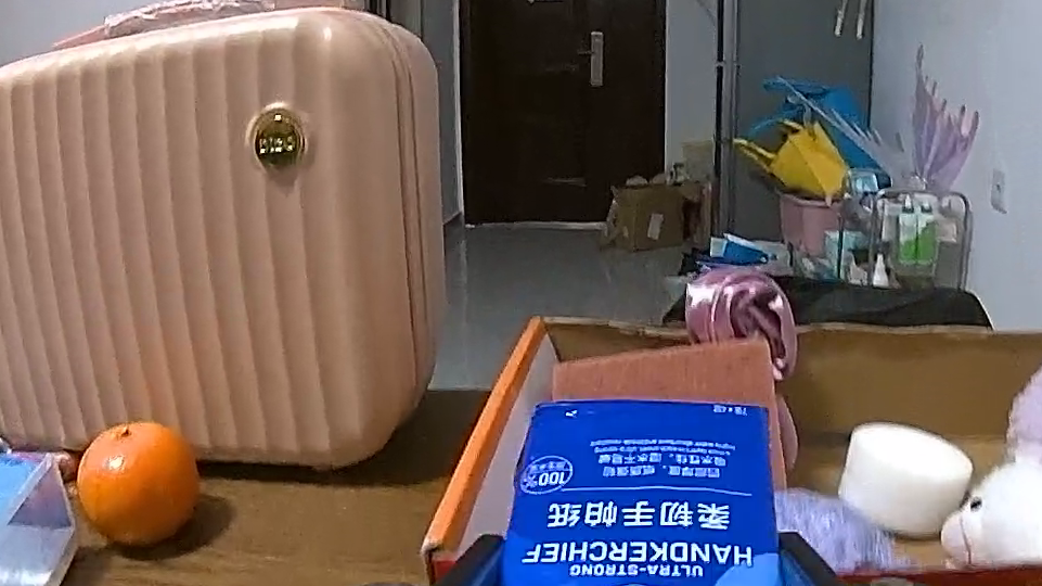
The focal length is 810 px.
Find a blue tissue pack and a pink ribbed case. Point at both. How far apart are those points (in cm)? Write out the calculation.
Blue tissue pack: at (643, 535), depth ≈ 14.5 cm
Pink ribbed case: at (131, 266), depth ≈ 35.3 cm
Gap in the image plane ≈ 27.1 cm
Depth gap = 35.3 - 14.5 = 20.8 cm
Distance = sqrt(gap in the image plane^2 + depth gap^2) = sqrt(27.1^2 + 20.8^2) = 34.2 cm
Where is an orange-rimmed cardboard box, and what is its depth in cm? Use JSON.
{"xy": [950, 383], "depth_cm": 43.9}
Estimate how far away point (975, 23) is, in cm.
177.6
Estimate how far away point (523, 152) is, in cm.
465.6
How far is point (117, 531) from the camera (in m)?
0.315
